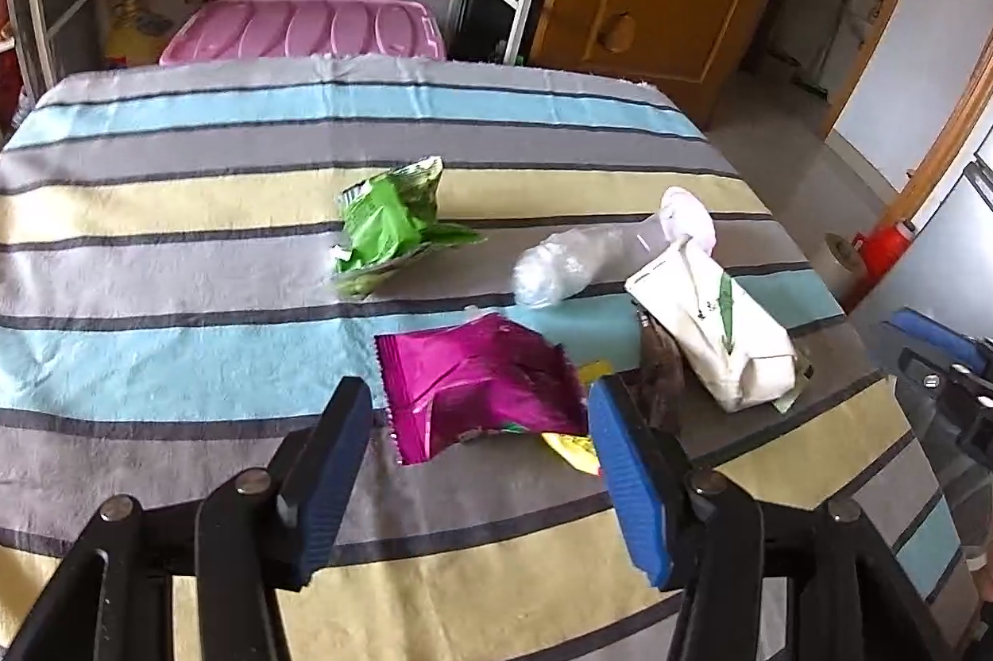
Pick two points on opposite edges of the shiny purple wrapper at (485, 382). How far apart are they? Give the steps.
Physical span ≈ 6.8 cm
Endpoints: (386, 400), (575, 367)
Apparent span = √((575 - 386)² + (400 - 367)²) = 192 px
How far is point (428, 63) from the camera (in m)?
0.375
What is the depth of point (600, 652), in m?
0.125
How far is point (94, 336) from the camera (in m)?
0.162
